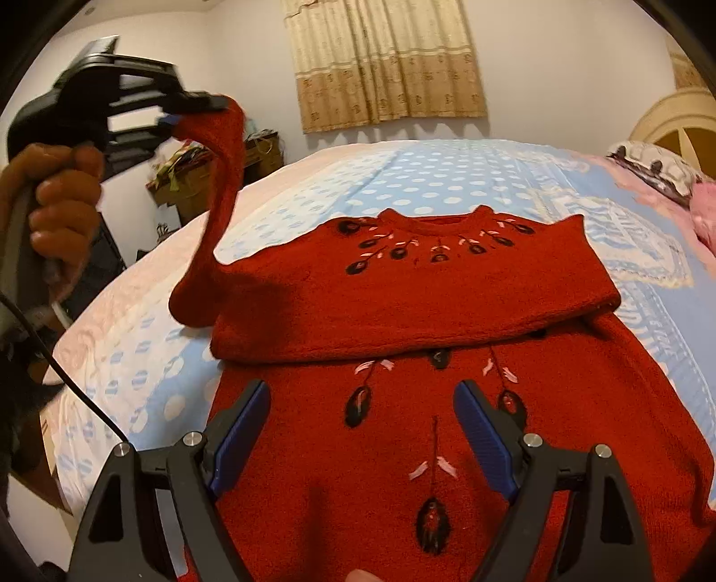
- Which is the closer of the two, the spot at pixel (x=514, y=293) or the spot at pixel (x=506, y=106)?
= spot at pixel (x=514, y=293)
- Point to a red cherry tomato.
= Red cherry tomato not found
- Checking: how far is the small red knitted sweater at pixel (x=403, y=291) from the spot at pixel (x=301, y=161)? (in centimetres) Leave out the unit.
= 111.9
